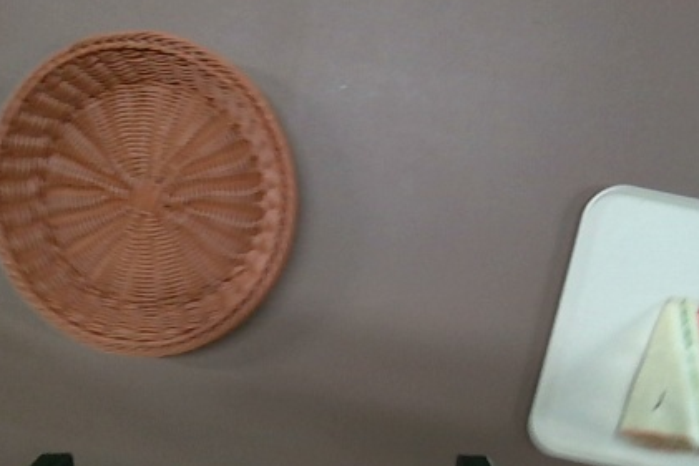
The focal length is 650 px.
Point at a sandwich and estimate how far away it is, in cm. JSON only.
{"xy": [679, 380], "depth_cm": 54.6}
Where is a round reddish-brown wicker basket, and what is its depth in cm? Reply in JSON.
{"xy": [136, 193], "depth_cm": 62.2}
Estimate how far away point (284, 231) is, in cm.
57.1
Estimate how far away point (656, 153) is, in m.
0.589
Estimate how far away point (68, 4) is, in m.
0.618
